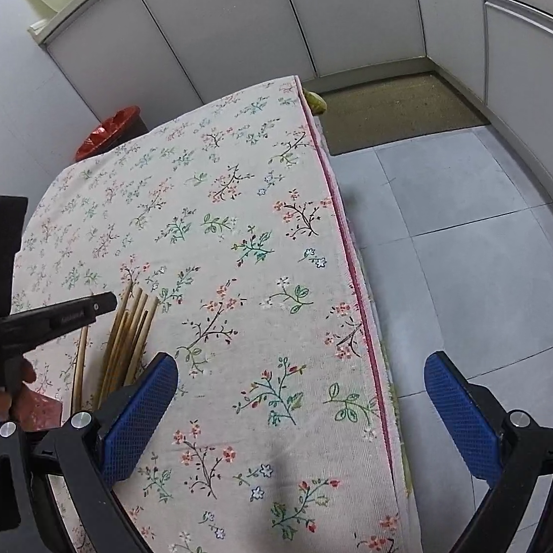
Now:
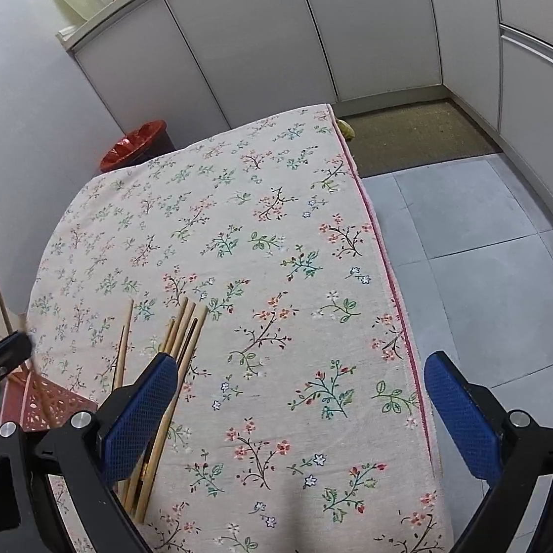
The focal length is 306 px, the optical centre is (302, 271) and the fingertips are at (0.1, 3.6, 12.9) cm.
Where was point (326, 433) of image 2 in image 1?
[273, 441]
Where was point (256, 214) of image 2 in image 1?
[210, 195]
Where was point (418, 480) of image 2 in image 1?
[377, 500]
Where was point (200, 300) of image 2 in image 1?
[151, 291]
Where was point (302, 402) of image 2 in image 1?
[248, 404]
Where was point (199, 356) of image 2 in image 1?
[148, 351]
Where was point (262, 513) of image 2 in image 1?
[211, 523]
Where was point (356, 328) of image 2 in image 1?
[308, 320]
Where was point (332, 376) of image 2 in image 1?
[280, 377]
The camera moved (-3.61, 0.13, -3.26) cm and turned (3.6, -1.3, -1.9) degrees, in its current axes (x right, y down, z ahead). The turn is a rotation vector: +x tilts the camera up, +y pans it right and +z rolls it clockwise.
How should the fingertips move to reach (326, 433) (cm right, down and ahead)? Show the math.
Same point in image 1: (273, 441)
Lens distortion: too large to triangulate
Depth by eye ≈ 19.9 cm
Right of the camera ≈ 1.7 cm
Down from the camera ≈ 11.7 cm
Offset = (right, down, depth) − fingertips = (1.7, 11.7, 19.9) − (0.1, 3.6, 12.9) = (1.6, 8.1, 7.0) cm
Between the fingers? no
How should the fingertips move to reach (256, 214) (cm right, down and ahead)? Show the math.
Same point in image 1: (210, 195)
Lens distortion: too large to triangulate
Depth by eye ≈ 36.1 cm
Right of the camera ≈ -5.6 cm
Down from the camera ≈ -6.9 cm
Offset = (right, down, depth) − fingertips = (-5.6, -6.9, 36.1) − (0.1, 3.6, 12.9) = (-5.7, -10.5, 23.2) cm
Between the fingers? no
